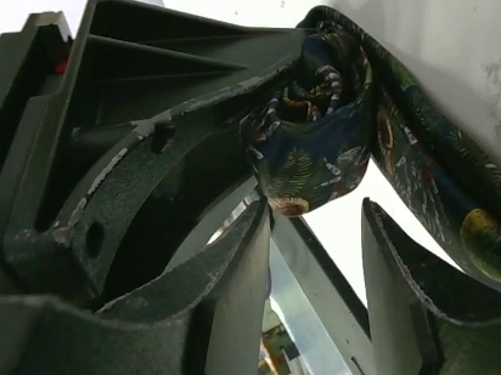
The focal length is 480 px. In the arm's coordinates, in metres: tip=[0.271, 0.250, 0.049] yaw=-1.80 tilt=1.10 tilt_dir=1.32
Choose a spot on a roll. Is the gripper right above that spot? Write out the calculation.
Roll: at (310, 138)
Where the gripper would land: (394, 176)
Error right in the picture ≈ -0.014 m
Error up in the picture ≈ 0.016 m
Picture right, in the arm's axes = (cos(yaw), sin(yaw)) = (cos(-1.80), sin(-1.80)) = (-0.227, -0.974)
Picture up, in the arm's axes = (-sin(yaw), cos(yaw)) = (0.974, -0.227)
Move = error right × picture right + error up × picture up = -0.014 × (-0.227, -0.974) + 0.016 × (0.974, -0.227) = (0.019, 0.010) m
Target = tip + move = (0.271, 0.250) + (0.019, 0.010) = (0.290, 0.260) m
Distance to move = √(0.019² + 0.010²) = 0.021 m
Lined up (within 0.02 m)? 0.021 ≥ 0.02, so no
